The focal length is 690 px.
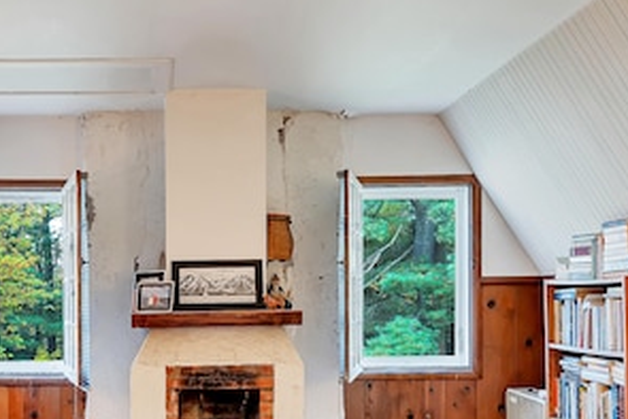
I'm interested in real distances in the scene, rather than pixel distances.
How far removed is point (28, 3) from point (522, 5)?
2.10 m

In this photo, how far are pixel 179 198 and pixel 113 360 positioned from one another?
4.11ft

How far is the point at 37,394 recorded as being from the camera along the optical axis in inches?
172

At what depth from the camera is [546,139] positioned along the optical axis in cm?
416

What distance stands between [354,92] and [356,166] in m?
0.68

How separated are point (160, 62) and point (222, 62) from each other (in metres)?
0.33

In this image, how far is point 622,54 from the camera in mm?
3326

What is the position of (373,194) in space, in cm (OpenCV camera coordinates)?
(40, -9, 512)

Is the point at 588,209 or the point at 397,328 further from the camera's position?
the point at 397,328

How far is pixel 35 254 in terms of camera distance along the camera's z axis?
183 inches

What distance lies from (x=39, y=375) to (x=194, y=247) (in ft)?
4.92

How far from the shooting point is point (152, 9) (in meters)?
3.08

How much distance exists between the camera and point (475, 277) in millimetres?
5052

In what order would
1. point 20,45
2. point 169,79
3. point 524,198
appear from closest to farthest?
point 20,45
point 169,79
point 524,198

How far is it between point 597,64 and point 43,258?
3.48 meters

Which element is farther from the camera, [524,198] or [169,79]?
[524,198]

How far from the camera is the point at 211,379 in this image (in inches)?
152

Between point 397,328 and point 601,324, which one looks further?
point 397,328

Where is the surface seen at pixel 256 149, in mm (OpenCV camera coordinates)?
(-359, -347, 4233)

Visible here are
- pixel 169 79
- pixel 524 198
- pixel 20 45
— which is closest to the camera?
pixel 20 45

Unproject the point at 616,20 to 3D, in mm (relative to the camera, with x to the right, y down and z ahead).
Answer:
(1215, -757, 3248)

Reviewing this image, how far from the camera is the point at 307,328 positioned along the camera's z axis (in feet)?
15.5

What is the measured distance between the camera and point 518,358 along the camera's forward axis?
16.6 ft
